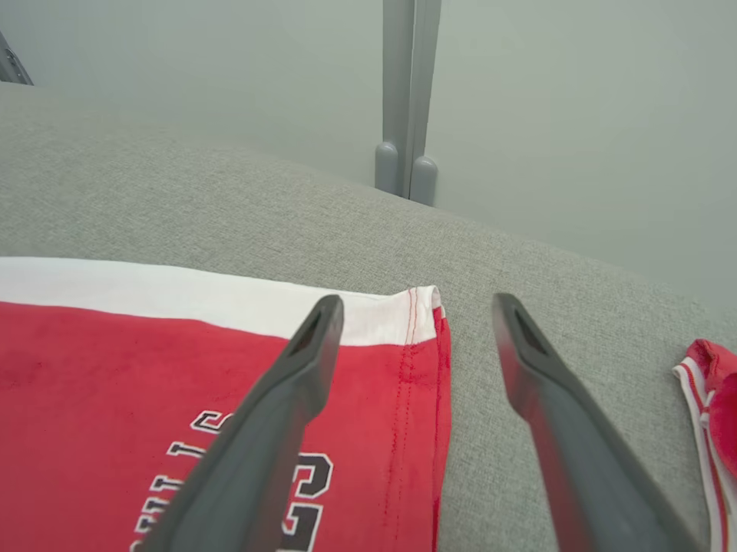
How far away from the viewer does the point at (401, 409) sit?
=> The picture puts the point at (401, 409) at a depth of 0.171 m.
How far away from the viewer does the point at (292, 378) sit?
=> The picture puts the point at (292, 378) at a depth of 0.081 m.
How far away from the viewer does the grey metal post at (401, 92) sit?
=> The picture puts the grey metal post at (401, 92) at a depth of 0.532 m.
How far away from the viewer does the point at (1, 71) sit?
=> The picture puts the point at (1, 71) at a depth of 0.969 m.
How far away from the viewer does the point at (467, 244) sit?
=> The picture puts the point at (467, 244) at a depth of 0.270 m.
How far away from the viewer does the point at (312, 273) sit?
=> The picture puts the point at (312, 273) at a depth of 0.237 m.
